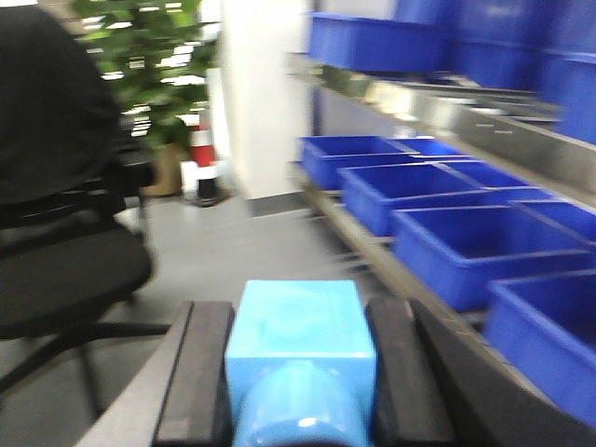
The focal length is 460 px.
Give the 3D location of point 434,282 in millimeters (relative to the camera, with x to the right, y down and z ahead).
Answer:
(406, 215, 1365)

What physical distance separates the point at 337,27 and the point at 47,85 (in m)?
0.941

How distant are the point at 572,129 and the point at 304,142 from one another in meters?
1.597

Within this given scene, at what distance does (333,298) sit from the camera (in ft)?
0.363

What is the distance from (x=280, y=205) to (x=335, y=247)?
0.503 metres

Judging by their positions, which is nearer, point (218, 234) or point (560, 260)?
point (560, 260)

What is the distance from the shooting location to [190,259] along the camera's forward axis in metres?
2.272

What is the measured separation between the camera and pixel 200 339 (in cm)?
9.5

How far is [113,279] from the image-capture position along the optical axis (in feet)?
4.070

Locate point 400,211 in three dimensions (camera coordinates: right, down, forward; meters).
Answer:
(0.358, 0.007, 1.590)

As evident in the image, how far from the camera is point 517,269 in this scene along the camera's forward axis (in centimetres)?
127.4

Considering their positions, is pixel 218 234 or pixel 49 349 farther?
pixel 218 234

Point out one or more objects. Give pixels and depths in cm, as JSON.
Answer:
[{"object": "light-blue block", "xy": [300, 320], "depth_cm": 10.1}]

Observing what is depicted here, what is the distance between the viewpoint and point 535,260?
1290mm

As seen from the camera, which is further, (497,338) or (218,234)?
(218,234)

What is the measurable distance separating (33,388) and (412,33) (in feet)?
5.639

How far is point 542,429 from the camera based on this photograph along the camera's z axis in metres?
0.066

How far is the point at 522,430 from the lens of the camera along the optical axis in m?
0.067
